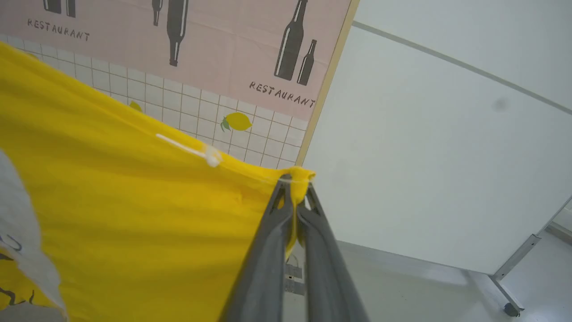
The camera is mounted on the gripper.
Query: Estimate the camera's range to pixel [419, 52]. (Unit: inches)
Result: approx. 25.6 in
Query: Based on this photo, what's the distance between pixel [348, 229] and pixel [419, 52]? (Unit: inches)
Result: approx. 27.8 in
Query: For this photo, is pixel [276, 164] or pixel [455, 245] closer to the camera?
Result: pixel [276, 164]
